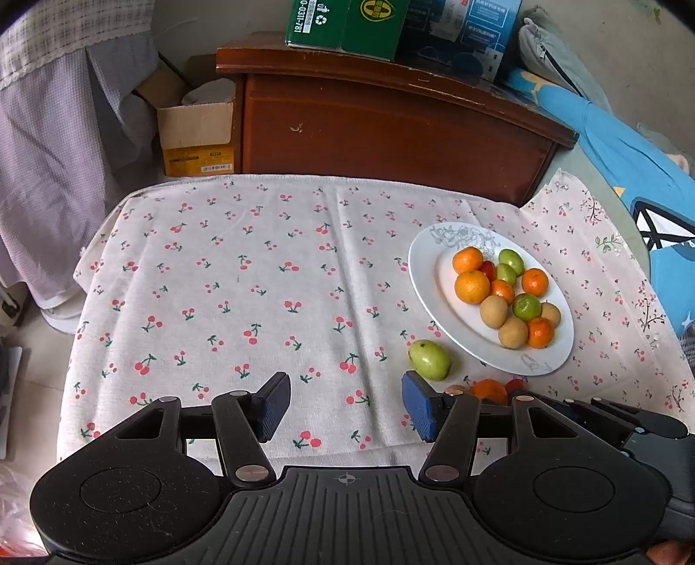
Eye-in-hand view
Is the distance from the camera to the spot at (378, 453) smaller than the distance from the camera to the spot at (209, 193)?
yes
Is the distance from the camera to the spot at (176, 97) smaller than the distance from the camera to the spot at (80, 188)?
no
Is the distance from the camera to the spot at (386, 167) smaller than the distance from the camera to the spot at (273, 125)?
no
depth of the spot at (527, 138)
371 mm
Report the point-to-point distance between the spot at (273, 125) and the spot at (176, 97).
334 mm
